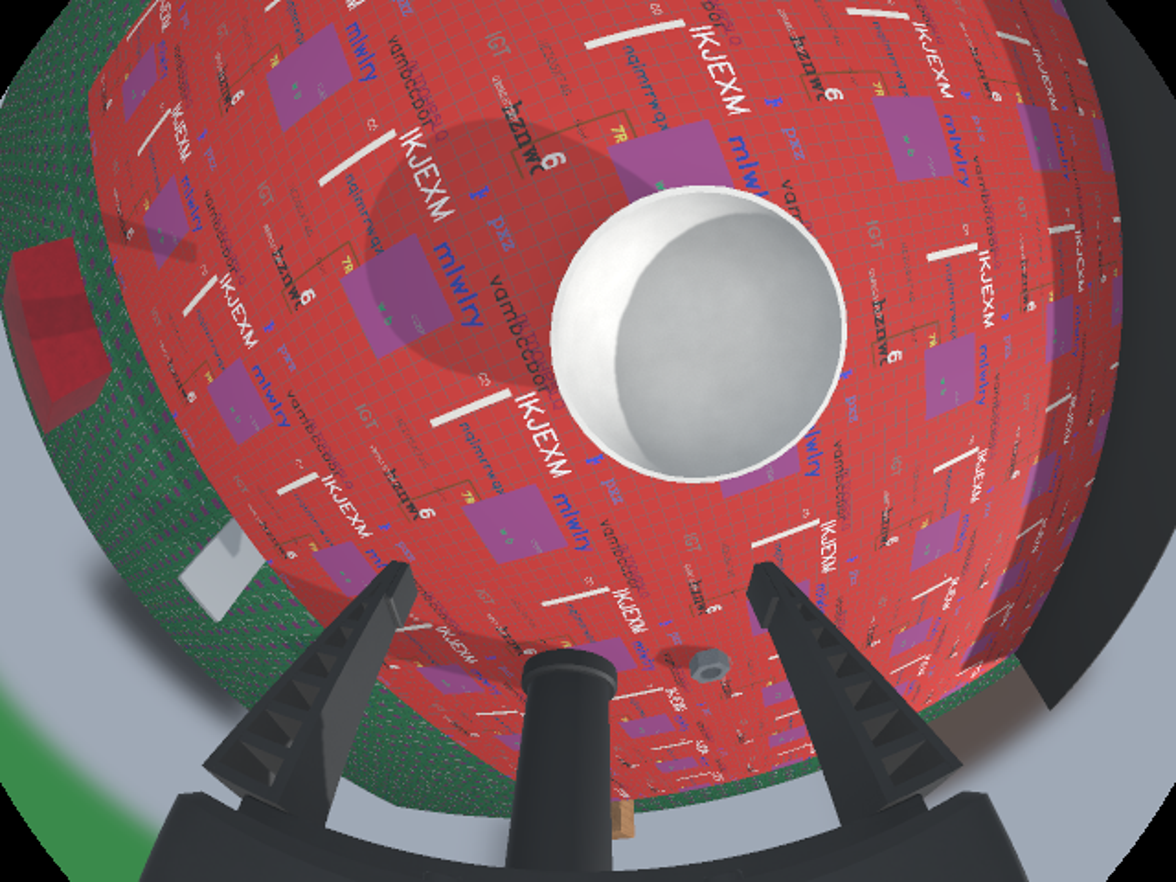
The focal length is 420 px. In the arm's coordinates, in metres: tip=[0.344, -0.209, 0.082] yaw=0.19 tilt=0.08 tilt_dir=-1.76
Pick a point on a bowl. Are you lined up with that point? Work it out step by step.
Bowl: pixel (699, 333)
Going straight down, the gripper lands at: (588, 436)
Gap right in the picture ≈ 0.058 m
Gap up in the picture ≈ 0.041 m
Picture right, in the arm's axes = (cos(yaw), sin(yaw)) = (cos(0.19), sin(0.19)) = (0.982, 0.189)
Picture up, in the arm's axes = (-sin(yaw), cos(yaw)) = (-0.189, 0.982)
Move = gap right × picture right + gap up × picture up = 0.058 × (0.982, 0.189) + 0.041 × (-0.189, 0.982) = (0.049, 0.051) m
New position = tip + move = (0.344, -0.209) + (0.049, 0.051) = (0.393, -0.158) m
Distance to move = √(0.049² + 0.051²) = 0.071 m
Lined up (within 0.02 m)? 0.071 ≥ 0.02, so no
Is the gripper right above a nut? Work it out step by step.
Nut: pixel (708, 660)
Going straight down, the gripper lands at: (588, 436)
Gap right in the picture ≈ 0.109 m
Gap up in the picture ≈ -0.237 m
Picture right, in the arm's axes = (cos(yaw), sin(yaw)) = (cos(0.19), sin(0.19)) = (0.982, 0.189)
Picture up, in the arm's axes = (-sin(yaw), cos(yaw)) = (-0.189, 0.982)
Move = gap right × picture right + gap up × picture up = 0.109 × (0.982, 0.189) + (-0.237) × (-0.189, 0.982) = (0.152, -0.212) m
New position = tip + move = (0.344, -0.209) + (0.152, -0.212) = (0.496, -0.421) m
Distance to move = √(0.152² + (-0.212)²) = 0.261 m
Lined up (within 0.02 m)? 0.261 ≥ 0.02, so no
